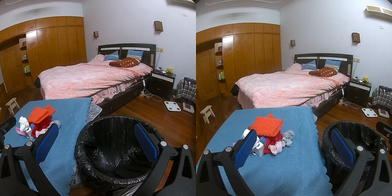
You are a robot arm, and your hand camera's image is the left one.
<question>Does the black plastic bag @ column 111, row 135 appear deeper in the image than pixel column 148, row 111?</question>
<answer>Nope</answer>
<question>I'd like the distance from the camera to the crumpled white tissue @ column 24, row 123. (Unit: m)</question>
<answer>~0.303 m</answer>
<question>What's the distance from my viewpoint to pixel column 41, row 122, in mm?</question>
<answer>~363 mm</answer>
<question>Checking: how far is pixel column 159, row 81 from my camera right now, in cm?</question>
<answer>~144.1 cm</answer>
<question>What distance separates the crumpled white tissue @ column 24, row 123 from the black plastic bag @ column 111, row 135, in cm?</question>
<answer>~42.6 cm</answer>
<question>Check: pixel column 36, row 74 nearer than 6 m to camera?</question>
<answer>Yep</answer>
